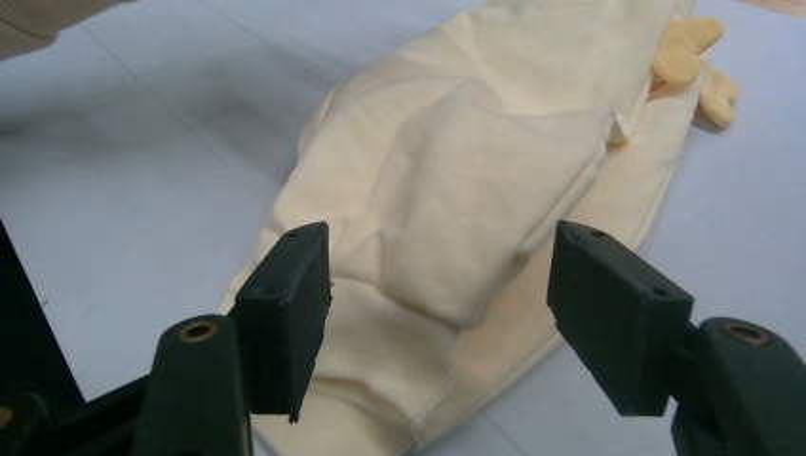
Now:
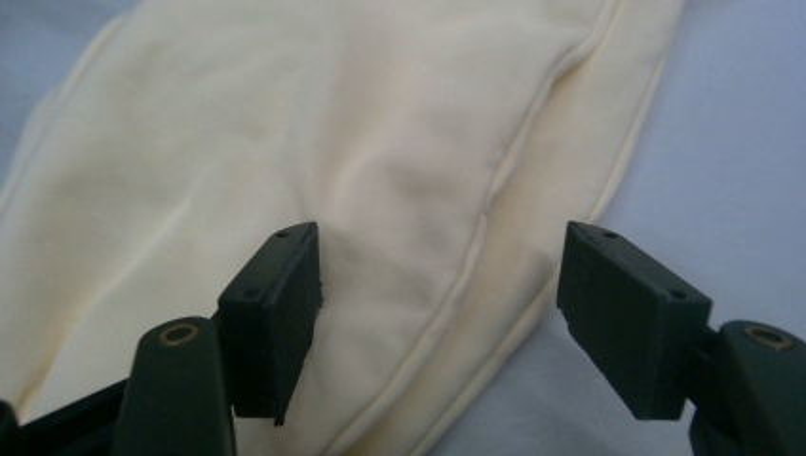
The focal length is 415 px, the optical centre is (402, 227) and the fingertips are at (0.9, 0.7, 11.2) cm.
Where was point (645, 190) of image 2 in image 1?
[663, 245]
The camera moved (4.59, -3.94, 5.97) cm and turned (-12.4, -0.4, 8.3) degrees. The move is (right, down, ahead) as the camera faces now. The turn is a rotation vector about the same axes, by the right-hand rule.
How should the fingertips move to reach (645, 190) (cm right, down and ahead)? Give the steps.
Same point in image 1: (663, 245)
Lens distortion: small
Corrected for the turn = (663, 245) rotated by (12.4, 0.4, -8.3) degrees = (667, 115)
Shift in y = 115 − 190 = -75 px
Pixels from centre = 115 − 227 = -112 px
Depth = (focal length × move down − pixels from centre × move ahead) / shift = (415 × (-3.94) − (-112) × 5.97) / (-75) = (-1635.1 − (-668.64)) / (-75) = -966.46 / (-75) = 12.9 cm
Right of the camera = (x − centre x) × depth / focal length = (645 − 402) × 12.9 / 415 = 7.6 cm
Down from the camera = (y − centre y) × depth / focal length = (190 − 227) × 12.9 / 415 = -1.2 cm
From the fingertips = (right, down, depth) − fingertips = (7.6, -1.2, 12.9) − (0.9, 0.7, 11.2) = (6.7, -1.9, 1.7) cm
Between the fingers? no
